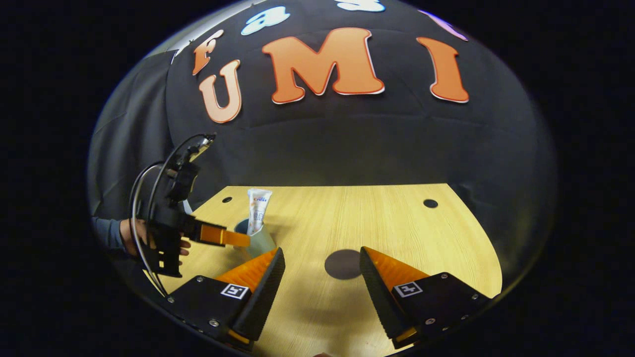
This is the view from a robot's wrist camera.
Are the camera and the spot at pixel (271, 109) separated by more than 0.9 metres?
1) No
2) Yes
1) No

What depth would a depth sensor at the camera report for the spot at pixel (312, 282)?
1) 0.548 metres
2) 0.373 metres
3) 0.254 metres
3) 0.254 metres

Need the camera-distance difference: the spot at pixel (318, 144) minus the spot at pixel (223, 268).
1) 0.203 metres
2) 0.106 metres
1) 0.203 metres

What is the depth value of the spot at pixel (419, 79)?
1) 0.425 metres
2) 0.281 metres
2) 0.281 metres

